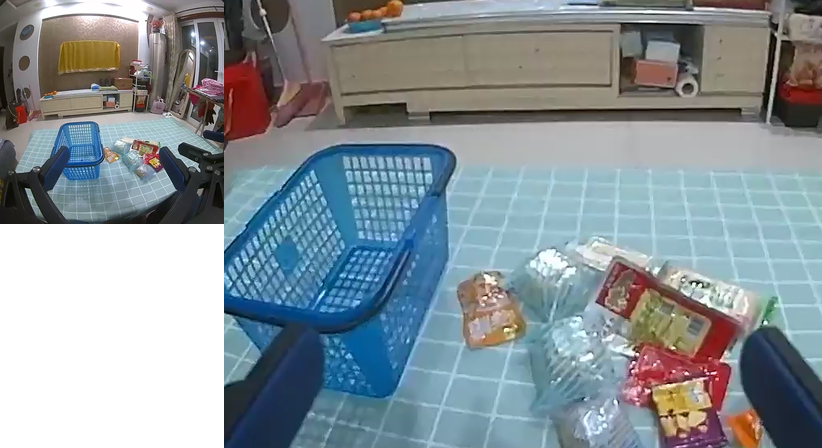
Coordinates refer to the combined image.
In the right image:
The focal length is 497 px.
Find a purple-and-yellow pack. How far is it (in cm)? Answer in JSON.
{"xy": [689, 414], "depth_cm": 35.4}
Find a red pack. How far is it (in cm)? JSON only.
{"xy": [665, 312], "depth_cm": 43.2}
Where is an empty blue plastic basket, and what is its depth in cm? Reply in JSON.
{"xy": [369, 349], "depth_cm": 35.2}
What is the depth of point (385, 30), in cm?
173.3
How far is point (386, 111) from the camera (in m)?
2.02
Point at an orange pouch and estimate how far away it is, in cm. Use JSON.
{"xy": [490, 309], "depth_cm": 47.7}
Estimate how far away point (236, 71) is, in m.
1.80
